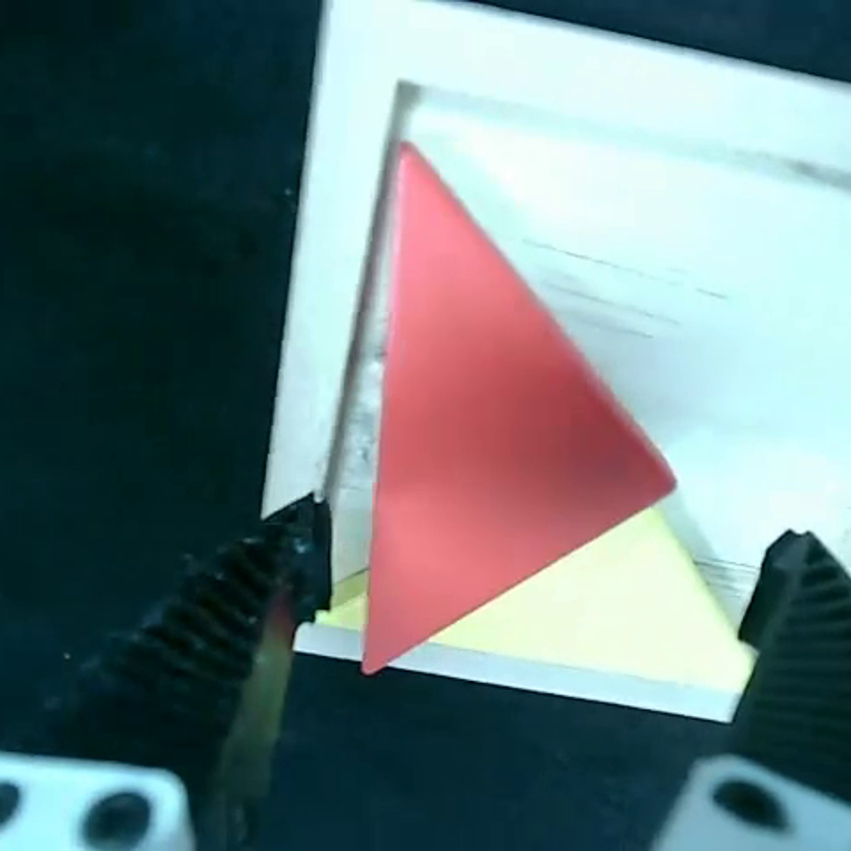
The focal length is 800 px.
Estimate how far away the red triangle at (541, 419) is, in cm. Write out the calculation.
True size ≈ 4.6 cm
Edge pixels: (382, 409), (637, 425)
Apparent size = sqrt((637 - 382)^2 + (425 - 409)^2) = 256 px
Depth = focal length * true size / apparent size = 800 * 4.6 / 256 = 14.4 cm
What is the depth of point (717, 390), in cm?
14.7
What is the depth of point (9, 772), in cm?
7.6
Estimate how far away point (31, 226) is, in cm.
13.5
